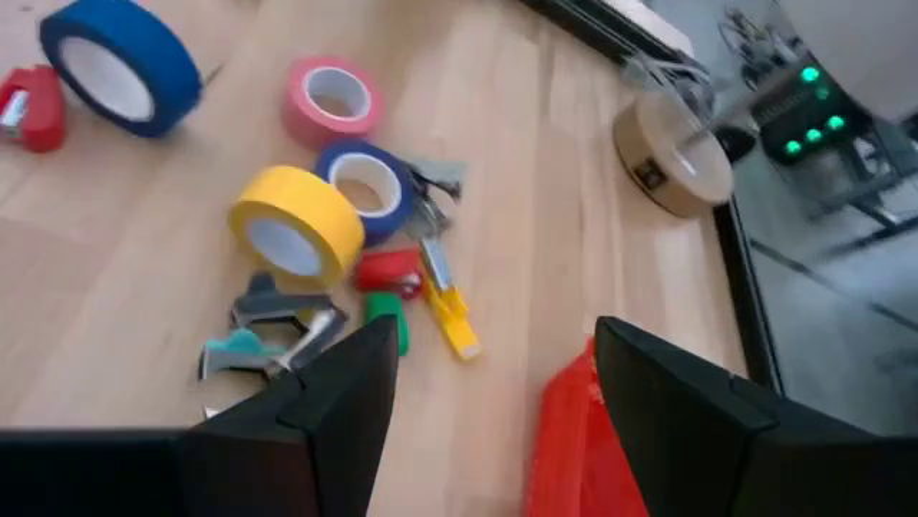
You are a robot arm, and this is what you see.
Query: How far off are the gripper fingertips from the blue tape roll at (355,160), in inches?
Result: 7.8 inches
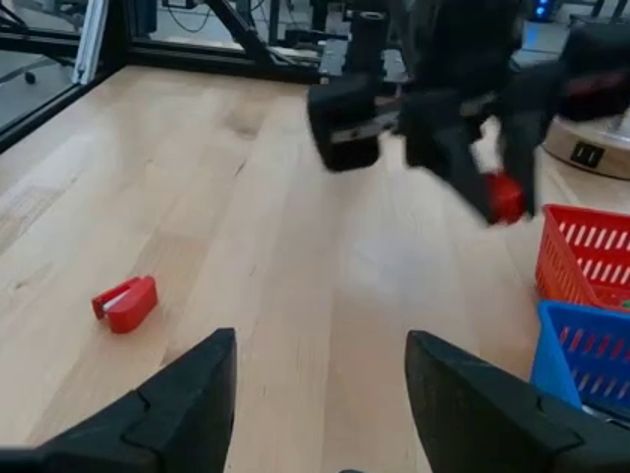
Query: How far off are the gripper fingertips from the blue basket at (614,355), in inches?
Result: 8.9 inches
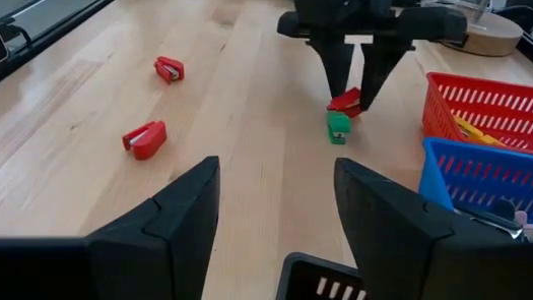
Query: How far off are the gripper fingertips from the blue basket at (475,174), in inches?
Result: 8.9 inches
